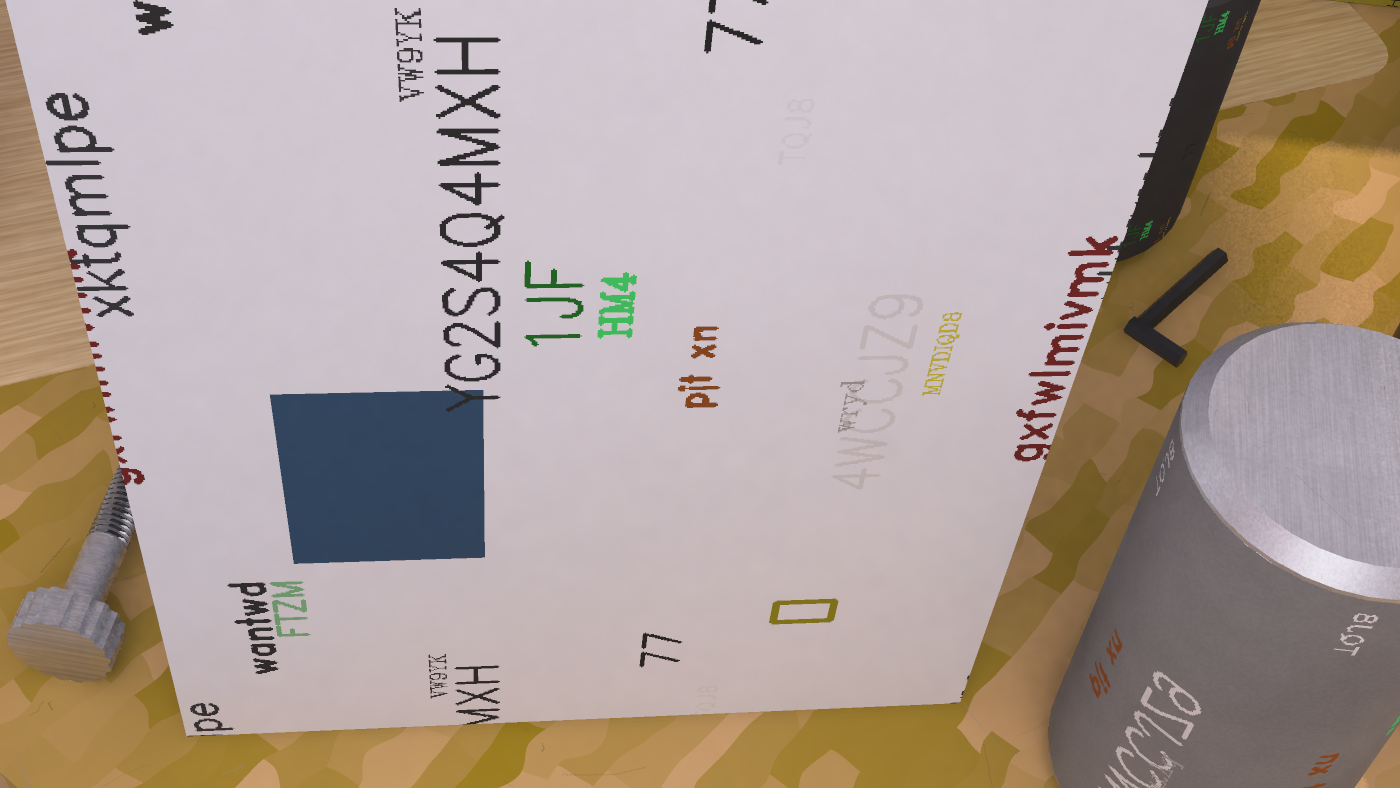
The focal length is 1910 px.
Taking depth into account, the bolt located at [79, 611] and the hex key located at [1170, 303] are 302 millimeters apart.
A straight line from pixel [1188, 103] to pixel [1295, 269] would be 82 millimeters long.
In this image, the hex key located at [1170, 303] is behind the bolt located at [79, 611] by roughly 114 millimeters.
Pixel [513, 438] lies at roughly 359 millimeters from the camera.
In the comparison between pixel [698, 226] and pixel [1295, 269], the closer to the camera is pixel [698, 226].
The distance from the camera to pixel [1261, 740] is 375 millimeters.
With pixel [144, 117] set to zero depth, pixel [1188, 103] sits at 211 millimeters.
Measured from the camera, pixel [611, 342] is 341 millimeters away.
